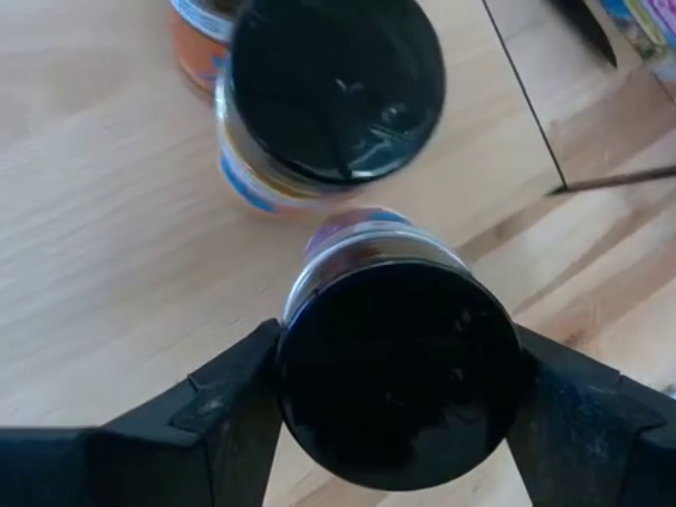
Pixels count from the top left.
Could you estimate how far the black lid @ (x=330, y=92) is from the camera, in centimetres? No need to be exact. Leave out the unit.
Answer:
9
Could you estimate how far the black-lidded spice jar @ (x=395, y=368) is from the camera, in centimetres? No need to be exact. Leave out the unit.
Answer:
8
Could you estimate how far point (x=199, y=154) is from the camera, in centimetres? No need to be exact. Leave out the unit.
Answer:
19
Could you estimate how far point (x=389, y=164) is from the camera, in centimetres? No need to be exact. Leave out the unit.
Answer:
9
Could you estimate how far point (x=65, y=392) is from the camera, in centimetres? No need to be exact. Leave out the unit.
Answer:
18
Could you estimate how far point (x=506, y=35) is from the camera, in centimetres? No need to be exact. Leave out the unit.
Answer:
27
